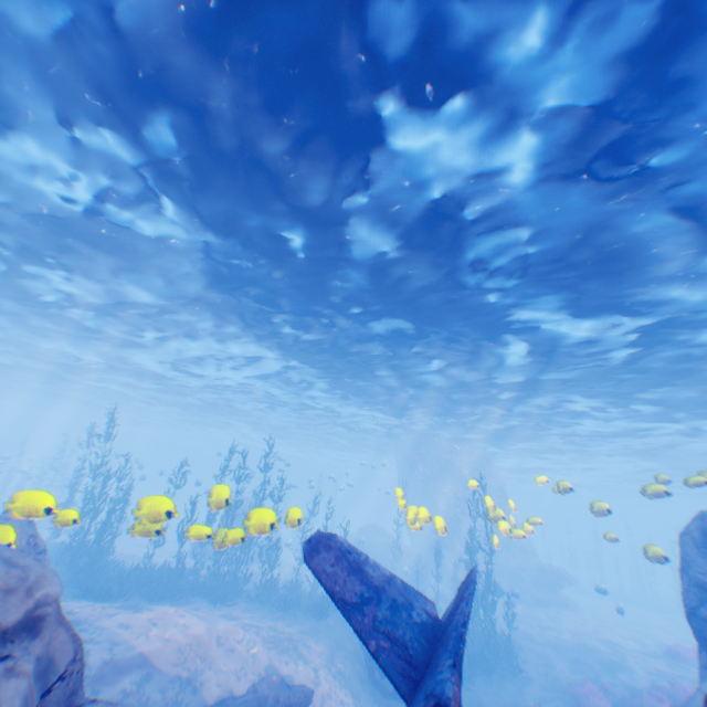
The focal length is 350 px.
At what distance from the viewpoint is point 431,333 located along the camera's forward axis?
53.0ft

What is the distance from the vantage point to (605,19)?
5.75 meters

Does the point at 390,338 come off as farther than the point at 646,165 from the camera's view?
Yes

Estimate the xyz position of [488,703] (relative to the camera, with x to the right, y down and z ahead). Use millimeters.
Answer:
(5542, 14318, 14477)

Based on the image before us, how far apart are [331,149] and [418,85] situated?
238cm

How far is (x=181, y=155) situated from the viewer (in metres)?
9.25

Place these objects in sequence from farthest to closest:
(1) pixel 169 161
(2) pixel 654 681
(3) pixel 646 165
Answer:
(2) pixel 654 681
(1) pixel 169 161
(3) pixel 646 165

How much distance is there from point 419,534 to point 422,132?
3911 centimetres

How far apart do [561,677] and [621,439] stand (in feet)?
58.1

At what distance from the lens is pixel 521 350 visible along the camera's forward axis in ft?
54.1

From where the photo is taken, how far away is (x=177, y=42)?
690cm

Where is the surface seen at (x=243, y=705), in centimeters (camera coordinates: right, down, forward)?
(-282, 901, 905)

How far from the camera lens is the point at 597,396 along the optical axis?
20203mm

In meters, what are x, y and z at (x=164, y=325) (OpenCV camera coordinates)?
(-10.48, -1.56, 19.55)

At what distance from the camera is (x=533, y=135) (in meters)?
7.57

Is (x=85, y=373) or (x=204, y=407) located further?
(x=204, y=407)

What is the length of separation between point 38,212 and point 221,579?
57.9 feet

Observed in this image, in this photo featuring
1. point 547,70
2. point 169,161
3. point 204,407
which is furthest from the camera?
point 204,407

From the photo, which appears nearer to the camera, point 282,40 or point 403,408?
point 282,40

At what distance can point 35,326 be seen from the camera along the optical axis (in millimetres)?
22531

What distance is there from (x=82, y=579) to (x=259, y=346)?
13.3m

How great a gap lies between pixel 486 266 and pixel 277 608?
18.4 m

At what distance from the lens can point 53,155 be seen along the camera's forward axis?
9836mm
